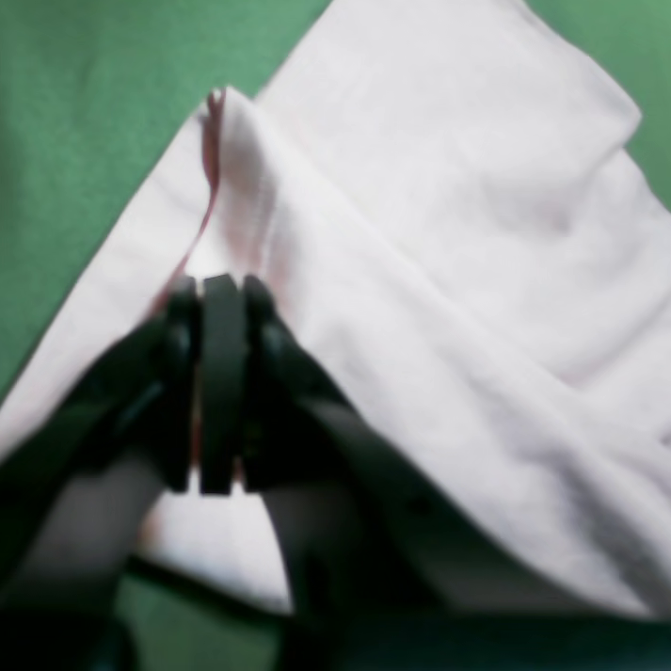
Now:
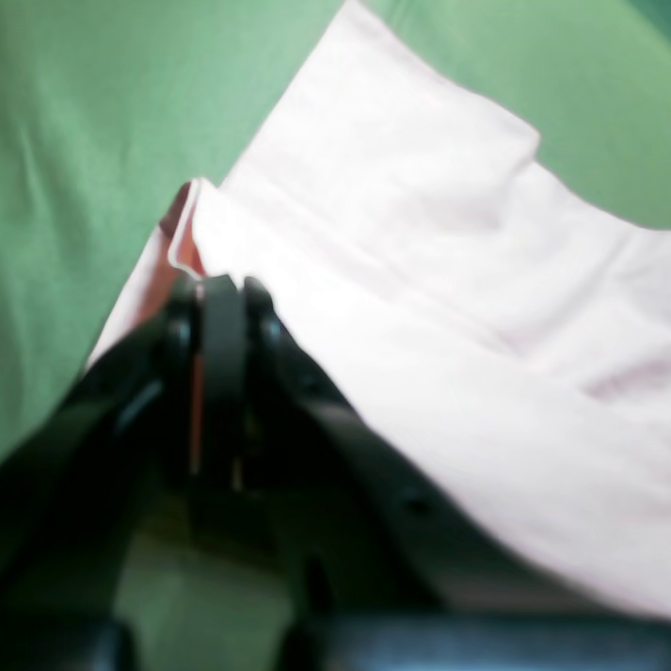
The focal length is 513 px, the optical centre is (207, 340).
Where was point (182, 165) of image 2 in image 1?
[168, 100]
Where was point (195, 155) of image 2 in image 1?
[189, 88]
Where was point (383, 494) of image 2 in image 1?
on the gripper
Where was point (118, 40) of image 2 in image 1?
out of view
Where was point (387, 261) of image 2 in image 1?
[428, 268]
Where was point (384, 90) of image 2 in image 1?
[458, 24]
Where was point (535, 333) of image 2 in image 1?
[584, 374]
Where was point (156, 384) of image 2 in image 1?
on the gripper
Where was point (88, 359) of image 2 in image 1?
[5, 389]
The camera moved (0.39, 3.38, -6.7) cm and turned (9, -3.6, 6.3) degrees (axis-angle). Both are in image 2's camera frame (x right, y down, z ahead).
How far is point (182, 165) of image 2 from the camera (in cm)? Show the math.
Match in image 1: (168, 100)
Lens distortion: small
Without the rotation = (168, 100) rotated by (-9, 3.6, -6.3) degrees = (181, 196)
Disparity in y = 196 - 165 = 31 px
Pixels from centre = 196 - 340 = -144 px
Depth = (focal length · move down - pixels from centre · move ahead) / disparity = (513 · 3.38 - (-144) · (-6.7)) / 31 = (1733.94 - 964.8) / 31 = 769.14 / 31 = 24.8 cm
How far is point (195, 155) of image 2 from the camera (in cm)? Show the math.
Match in image 1: (189, 88)
Lens distortion: small
Without the rotation = (189, 88) rotated by (-9, 3.6, -6.3) degrees = (200, 183)
Disparity in y = 183 - 155 = 28 px
Pixels from centre = 183 - 340 = -157 px
Depth = (focal length · move down - pixels from centre · move ahead) / disparity = (513 · 3.38 - (-157) · (-6.7)) / 28 = (1733.94 - 1051.9) / 28 = 682.04 / 28 = 24.4 cm
